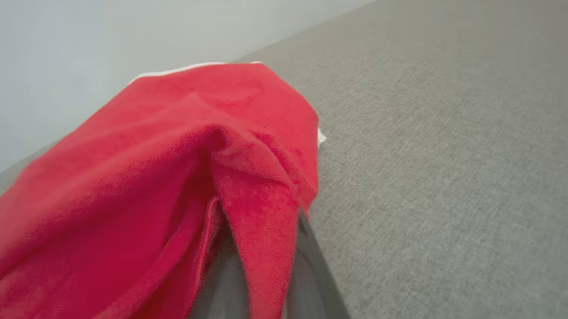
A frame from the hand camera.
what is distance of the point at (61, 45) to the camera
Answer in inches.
13.7in.
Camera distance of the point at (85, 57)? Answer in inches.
14.6in.
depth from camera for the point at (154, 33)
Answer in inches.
16.6in.
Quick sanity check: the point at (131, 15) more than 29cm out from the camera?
Yes.
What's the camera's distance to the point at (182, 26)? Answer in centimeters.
44.7cm.
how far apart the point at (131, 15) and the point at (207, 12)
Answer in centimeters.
11.4cm.
